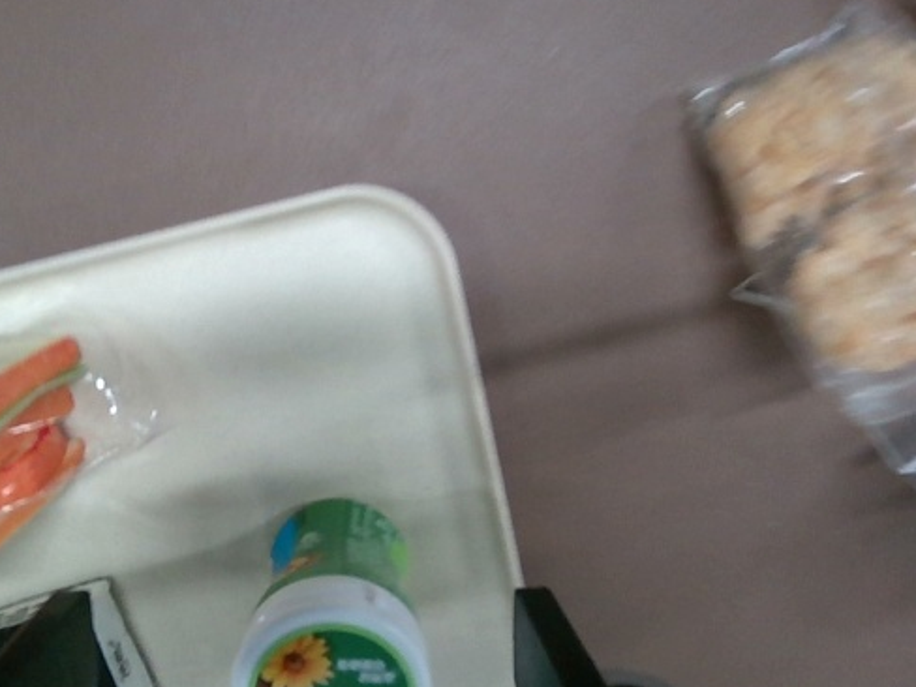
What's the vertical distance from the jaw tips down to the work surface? 11.6 centimetres
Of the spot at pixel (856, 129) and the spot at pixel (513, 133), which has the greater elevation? the spot at pixel (856, 129)
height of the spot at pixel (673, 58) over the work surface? 0.0 centimetres
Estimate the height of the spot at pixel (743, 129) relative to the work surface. 2.3 centimetres
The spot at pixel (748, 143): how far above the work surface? 2.6 centimetres
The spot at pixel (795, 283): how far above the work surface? 4.3 centimetres
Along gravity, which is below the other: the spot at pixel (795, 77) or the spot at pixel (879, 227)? the spot at pixel (795, 77)
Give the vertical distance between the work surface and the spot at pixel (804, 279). 4.6 centimetres
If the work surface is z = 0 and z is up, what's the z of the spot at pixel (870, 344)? 5.5 centimetres
